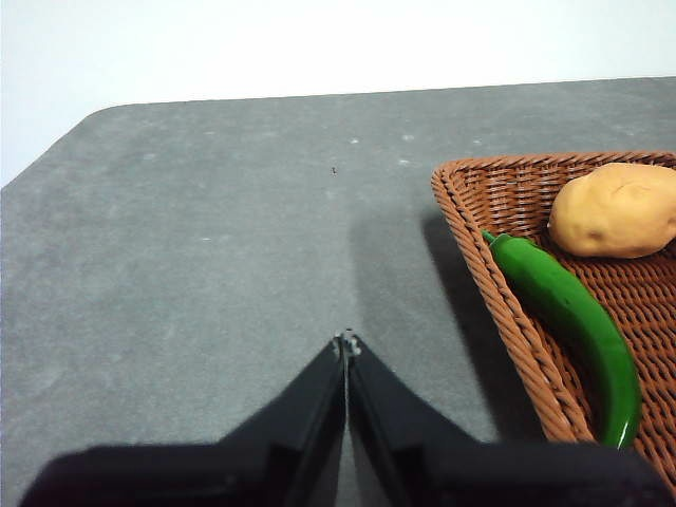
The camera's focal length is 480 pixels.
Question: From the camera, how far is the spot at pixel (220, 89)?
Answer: approx. 71.4 centimetres

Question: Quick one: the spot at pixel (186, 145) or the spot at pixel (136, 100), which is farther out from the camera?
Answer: the spot at pixel (136, 100)

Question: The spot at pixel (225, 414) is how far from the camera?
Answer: approx. 25.6 centimetres

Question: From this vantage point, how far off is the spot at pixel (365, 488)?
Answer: approx. 10.0 centimetres

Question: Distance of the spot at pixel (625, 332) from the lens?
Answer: approx. 28.0 centimetres

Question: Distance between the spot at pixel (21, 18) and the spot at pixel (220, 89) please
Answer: approx. 26.8 centimetres

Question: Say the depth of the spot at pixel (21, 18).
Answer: approx. 63.7 centimetres

